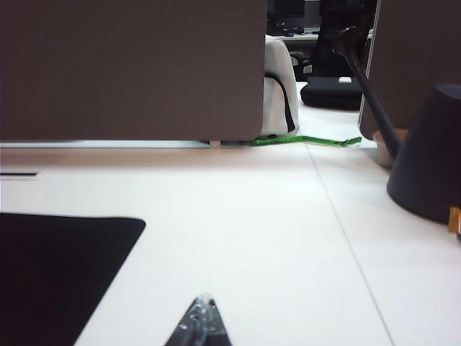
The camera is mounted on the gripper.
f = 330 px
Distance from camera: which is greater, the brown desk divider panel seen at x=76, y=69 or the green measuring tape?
the green measuring tape
